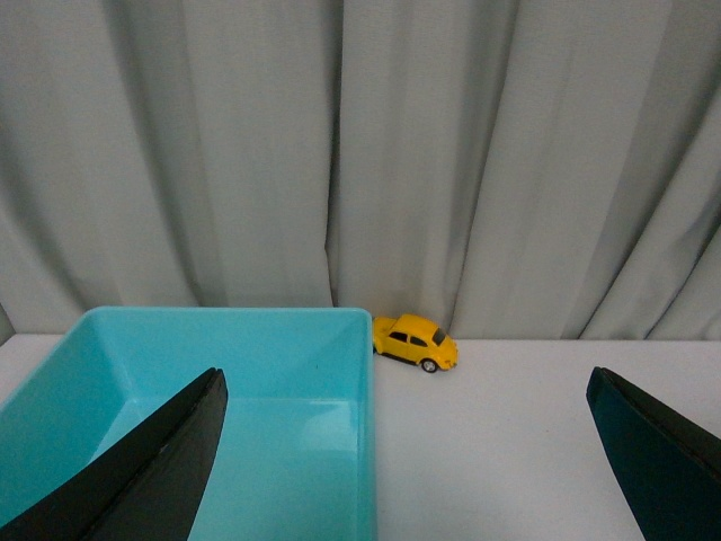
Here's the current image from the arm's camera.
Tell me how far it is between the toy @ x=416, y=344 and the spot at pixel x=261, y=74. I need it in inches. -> 11.1 in
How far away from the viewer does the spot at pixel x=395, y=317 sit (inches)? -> 19.6 in
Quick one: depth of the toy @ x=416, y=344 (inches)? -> 17.9 in
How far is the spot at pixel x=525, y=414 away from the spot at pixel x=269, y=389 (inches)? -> 9.6 in
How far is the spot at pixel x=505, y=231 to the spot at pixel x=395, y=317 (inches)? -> 5.9 in
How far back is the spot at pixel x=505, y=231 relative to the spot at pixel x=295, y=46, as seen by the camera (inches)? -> 3.8 in
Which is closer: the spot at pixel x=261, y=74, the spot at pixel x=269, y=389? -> the spot at pixel x=261, y=74
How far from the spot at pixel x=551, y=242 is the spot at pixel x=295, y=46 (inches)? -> 11.5 in
